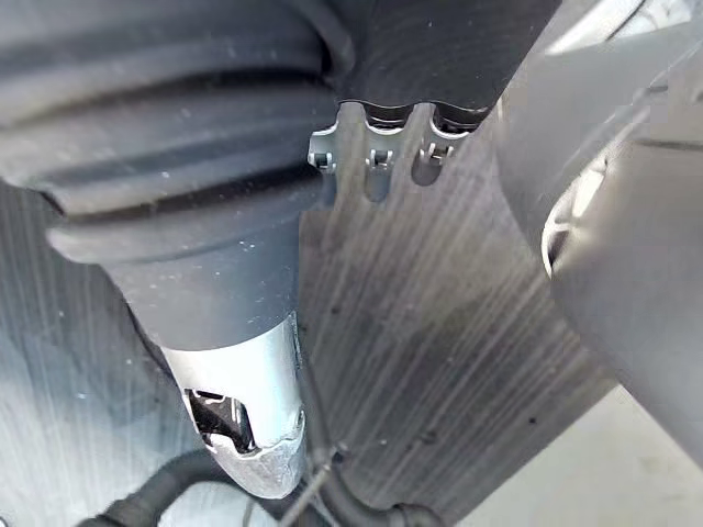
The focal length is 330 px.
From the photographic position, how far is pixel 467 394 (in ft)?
2.56

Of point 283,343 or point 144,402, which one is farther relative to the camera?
point 144,402

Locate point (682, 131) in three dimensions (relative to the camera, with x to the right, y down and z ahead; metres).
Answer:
(0.120, -0.052, 0.115)

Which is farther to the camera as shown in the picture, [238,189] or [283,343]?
[283,343]

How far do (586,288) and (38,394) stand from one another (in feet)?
5.22

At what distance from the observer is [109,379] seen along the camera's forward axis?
1.03 meters

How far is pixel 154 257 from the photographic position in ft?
0.17

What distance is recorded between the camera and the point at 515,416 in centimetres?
77.5

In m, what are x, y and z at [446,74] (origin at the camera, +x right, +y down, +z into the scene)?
(0.025, -0.048, 0.079)

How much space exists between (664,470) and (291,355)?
2.365 feet

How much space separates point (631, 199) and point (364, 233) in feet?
1.81

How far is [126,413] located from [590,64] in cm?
136.1

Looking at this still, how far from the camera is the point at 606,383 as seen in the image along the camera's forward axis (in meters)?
0.69

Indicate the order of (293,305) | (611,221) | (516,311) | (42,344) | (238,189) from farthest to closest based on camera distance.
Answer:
(42,344) > (516,311) > (611,221) > (293,305) > (238,189)

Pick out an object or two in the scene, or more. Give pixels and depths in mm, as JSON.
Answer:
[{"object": "dark plank floor", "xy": [439, 362], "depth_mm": 760}]

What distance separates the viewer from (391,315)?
73.6 cm

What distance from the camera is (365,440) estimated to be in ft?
3.03

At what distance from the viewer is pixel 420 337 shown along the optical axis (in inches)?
29.23
